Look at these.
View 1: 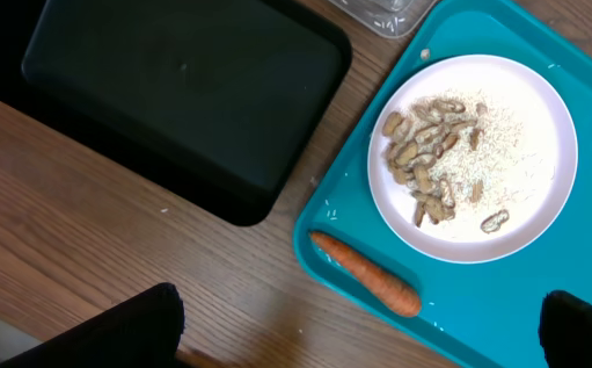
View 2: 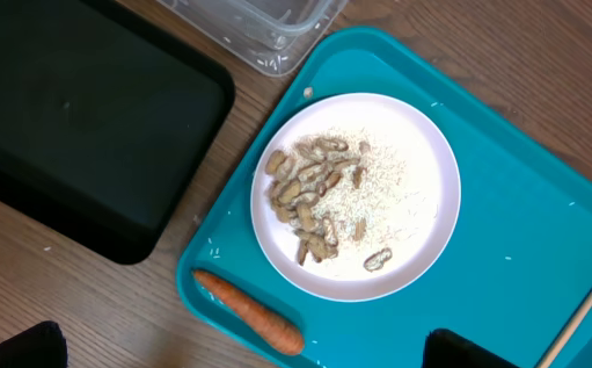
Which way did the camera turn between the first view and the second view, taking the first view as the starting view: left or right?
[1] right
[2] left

1

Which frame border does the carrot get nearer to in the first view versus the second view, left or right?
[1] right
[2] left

1

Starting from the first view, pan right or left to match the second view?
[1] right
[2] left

1

